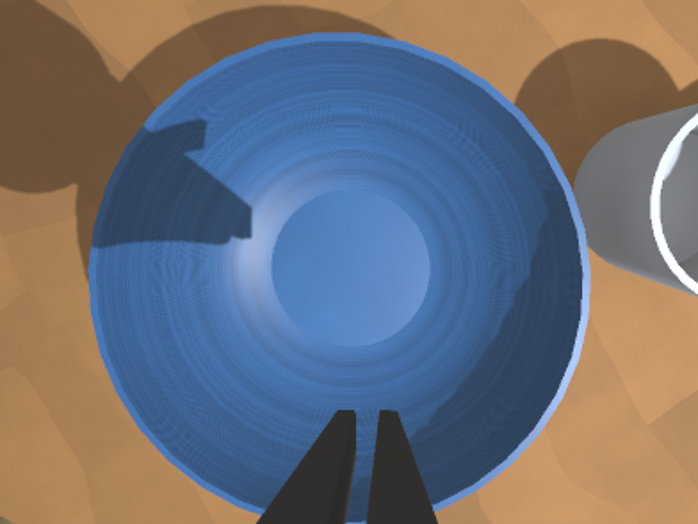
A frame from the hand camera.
| depth of the bowl @ (339, 268) | 292 mm |
| pixel (572, 432) z-depth | 297 mm |
| nearest pick (pixel (267, 88), pixel (203, 271)) | pixel (267, 88) |
